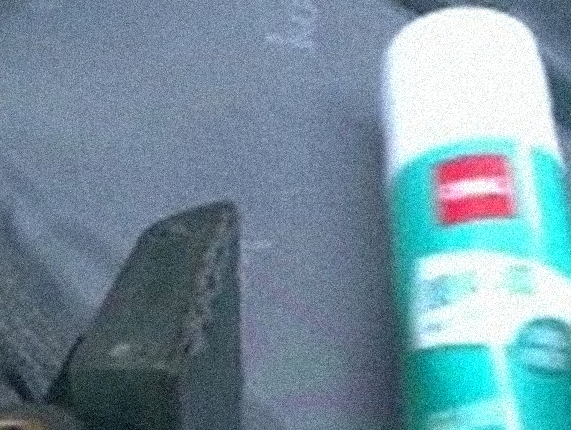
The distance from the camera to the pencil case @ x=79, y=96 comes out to 16.0 cm.
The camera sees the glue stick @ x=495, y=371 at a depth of 9.0 cm.
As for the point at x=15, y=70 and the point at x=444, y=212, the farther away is the point at x=15, y=70.
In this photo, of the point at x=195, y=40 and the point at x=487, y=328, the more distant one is the point at x=195, y=40.
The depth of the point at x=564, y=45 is 16.2 cm.
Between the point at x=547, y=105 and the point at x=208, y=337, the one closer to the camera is the point at x=208, y=337.
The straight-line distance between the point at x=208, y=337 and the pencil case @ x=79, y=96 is 9.1 cm.
